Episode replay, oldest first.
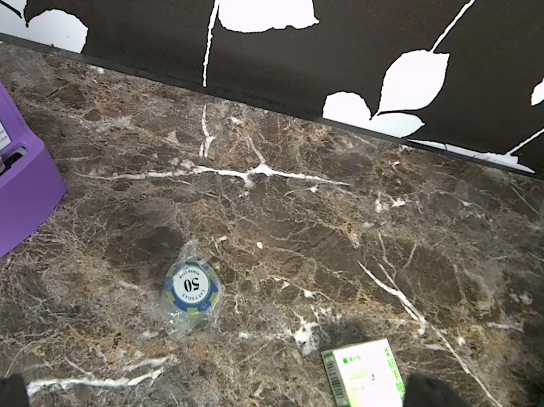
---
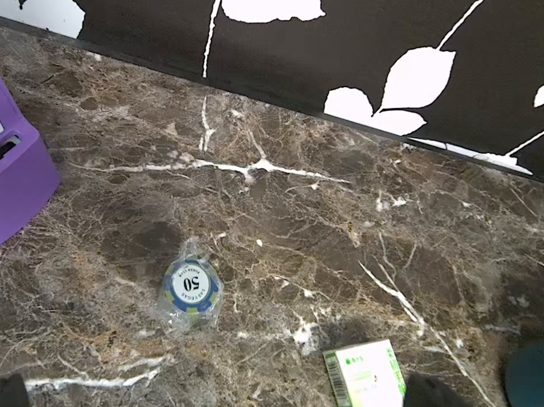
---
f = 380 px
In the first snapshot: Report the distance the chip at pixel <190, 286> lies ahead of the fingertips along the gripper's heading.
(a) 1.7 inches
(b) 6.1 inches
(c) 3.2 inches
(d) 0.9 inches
b
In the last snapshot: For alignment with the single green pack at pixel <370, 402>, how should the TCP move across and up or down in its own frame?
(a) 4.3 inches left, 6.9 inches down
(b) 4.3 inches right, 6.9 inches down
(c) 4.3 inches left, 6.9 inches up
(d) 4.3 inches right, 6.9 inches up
b
